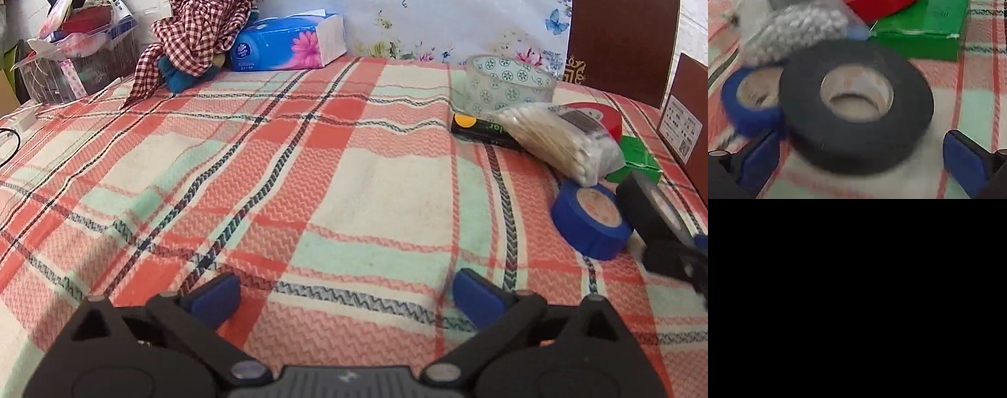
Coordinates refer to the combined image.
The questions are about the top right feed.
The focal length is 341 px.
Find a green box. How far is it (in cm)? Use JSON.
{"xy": [923, 25], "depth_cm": 21.3}
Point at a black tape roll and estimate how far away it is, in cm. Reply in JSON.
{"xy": [856, 102], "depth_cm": 16.7}
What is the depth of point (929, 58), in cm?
21.1
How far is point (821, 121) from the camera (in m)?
0.15
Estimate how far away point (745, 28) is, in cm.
20.0
